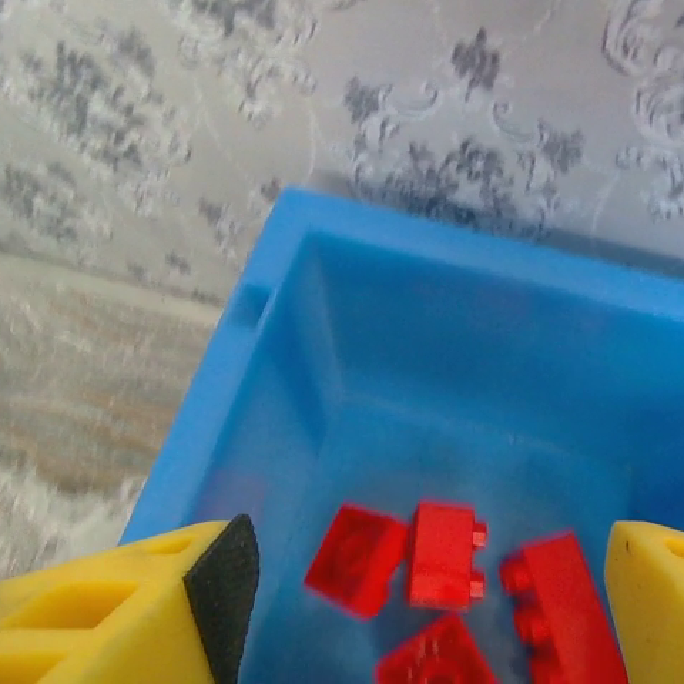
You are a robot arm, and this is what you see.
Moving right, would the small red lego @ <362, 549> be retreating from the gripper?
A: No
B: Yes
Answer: A
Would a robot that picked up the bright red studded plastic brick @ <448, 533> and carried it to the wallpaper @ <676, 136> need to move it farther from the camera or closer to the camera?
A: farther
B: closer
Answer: B
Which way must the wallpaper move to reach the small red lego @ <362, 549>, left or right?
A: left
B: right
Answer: A
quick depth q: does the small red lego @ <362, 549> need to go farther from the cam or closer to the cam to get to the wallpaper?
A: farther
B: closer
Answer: B
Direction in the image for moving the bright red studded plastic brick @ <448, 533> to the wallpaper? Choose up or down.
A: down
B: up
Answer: B
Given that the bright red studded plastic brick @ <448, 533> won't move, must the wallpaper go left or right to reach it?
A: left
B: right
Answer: A
